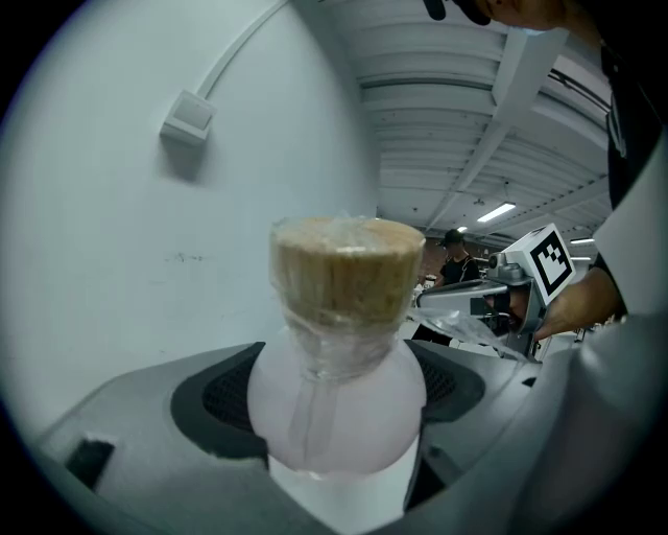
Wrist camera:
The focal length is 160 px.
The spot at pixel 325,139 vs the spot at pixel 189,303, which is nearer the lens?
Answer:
The spot at pixel 189,303.
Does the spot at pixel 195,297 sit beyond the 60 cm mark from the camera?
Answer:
No.
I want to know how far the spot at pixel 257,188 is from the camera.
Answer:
Roughly 38.3 cm.
